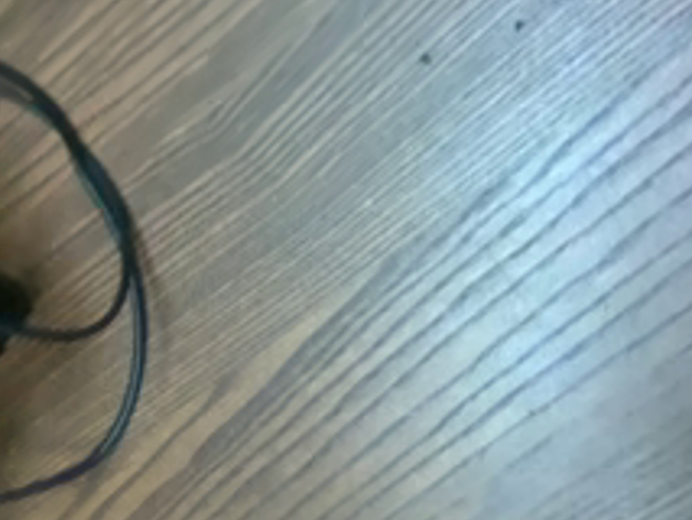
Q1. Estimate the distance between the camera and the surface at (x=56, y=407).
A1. 45.3 cm

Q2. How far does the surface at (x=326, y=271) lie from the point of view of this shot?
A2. 41.8 cm

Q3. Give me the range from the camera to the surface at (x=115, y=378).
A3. 44.5 cm

